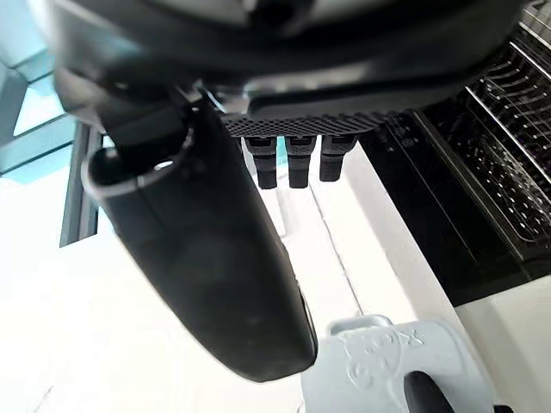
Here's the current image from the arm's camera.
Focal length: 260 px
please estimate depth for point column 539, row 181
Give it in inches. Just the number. 14.9
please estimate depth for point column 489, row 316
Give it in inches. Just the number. 11.9
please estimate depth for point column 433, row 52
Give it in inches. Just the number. 1.8
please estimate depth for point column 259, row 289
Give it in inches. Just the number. 2.6
